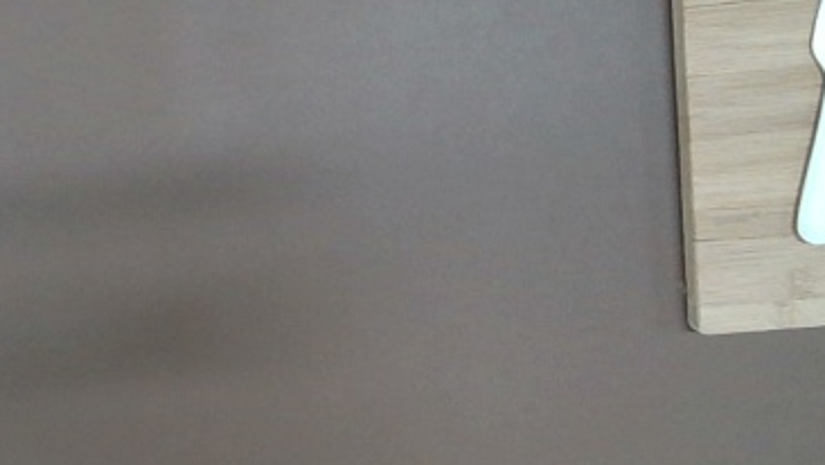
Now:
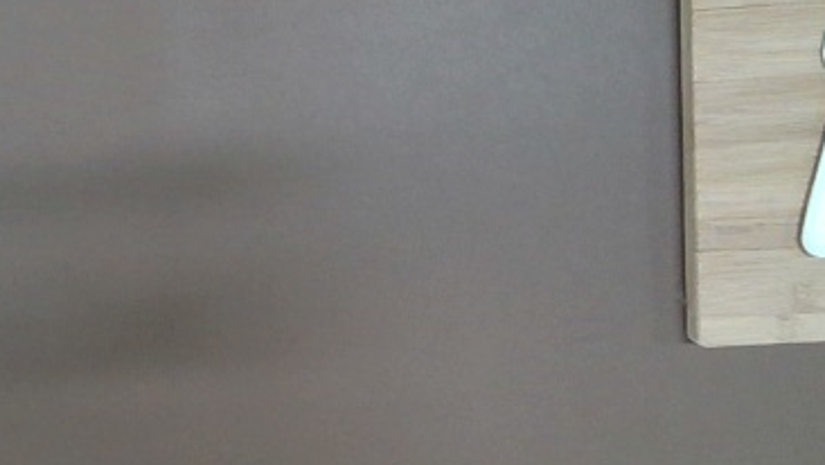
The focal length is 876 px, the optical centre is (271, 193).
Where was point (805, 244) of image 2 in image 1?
[801, 232]
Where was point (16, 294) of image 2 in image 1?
[34, 300]
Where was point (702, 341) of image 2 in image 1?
[702, 330]
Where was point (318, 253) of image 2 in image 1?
[327, 253]
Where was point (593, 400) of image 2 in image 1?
[599, 390]
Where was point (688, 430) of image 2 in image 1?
[692, 416]
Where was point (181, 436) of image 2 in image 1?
[197, 435]
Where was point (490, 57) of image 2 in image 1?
[488, 58]
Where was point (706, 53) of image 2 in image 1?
[698, 48]
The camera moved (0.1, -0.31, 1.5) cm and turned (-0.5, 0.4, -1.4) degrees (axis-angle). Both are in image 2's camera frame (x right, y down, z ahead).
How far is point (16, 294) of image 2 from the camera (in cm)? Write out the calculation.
Same point in image 1: (34, 300)
Lens distortion: small
With the camera's turn undone = (34, 300) rotated by (0.5, -0.4, 1.4) degrees = (25, 287)
Parallax in x = 25 - 16 = 9 px, too small to triangulate
Estimated depth: about 51.9 cm
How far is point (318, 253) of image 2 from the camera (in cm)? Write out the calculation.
Same point in image 1: (327, 253)
Lens distortion: small
With the camera's turn undone = (327, 253) rotated by (0.5, -0.4, 1.4) degrees = (319, 247)
Parallax in y = 247 - 253 = -6 px, too small to triangulate
Estimated depth: about 50.5 cm
